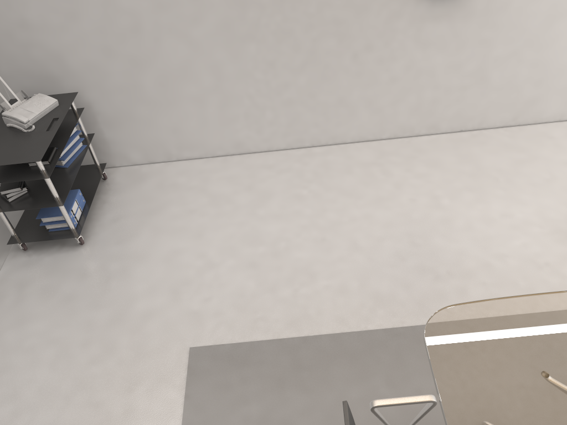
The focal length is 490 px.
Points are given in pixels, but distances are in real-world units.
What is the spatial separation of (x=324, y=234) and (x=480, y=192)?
4.40 feet

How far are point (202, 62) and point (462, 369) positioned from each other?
10.2 feet

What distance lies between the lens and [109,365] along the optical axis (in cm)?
307

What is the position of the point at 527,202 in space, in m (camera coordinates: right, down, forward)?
(1.91, -0.08, 3.84)

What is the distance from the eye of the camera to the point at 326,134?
181 inches

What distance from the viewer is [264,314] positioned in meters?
3.26

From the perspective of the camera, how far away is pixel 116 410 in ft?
9.32

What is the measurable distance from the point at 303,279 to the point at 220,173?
150 centimetres

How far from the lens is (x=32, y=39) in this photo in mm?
3864

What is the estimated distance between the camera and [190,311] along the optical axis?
3330 mm

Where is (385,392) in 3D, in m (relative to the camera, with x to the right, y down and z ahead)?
(0.58, 1.02, 2.78)

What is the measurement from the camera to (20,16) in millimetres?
3744

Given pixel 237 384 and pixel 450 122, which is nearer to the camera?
pixel 237 384

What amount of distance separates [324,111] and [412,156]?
2.92 feet

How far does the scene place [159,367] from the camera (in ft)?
9.93

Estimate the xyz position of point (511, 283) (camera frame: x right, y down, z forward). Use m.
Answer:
(1.52, 0.47, 3.27)

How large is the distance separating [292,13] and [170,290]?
231 cm

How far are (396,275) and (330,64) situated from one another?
1872 mm

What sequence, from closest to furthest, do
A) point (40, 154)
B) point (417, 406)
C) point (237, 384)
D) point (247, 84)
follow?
point (417, 406), point (237, 384), point (40, 154), point (247, 84)

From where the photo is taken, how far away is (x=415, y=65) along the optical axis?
4183mm

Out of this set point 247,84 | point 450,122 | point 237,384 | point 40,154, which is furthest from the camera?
point 450,122

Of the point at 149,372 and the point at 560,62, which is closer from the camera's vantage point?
the point at 149,372

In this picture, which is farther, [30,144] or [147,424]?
[30,144]
